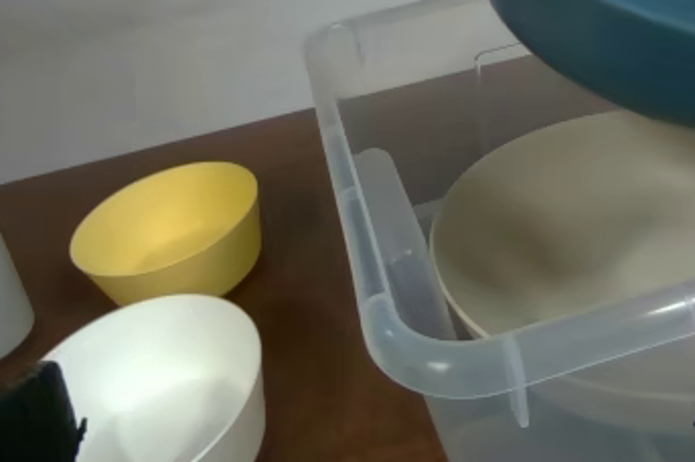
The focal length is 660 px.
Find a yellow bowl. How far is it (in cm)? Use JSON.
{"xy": [171, 238], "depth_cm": 44.6}
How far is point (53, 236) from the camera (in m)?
0.526
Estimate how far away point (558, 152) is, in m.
0.371
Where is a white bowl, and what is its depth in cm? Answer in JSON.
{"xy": [161, 363], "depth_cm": 33.9}
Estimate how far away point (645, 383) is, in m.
0.181
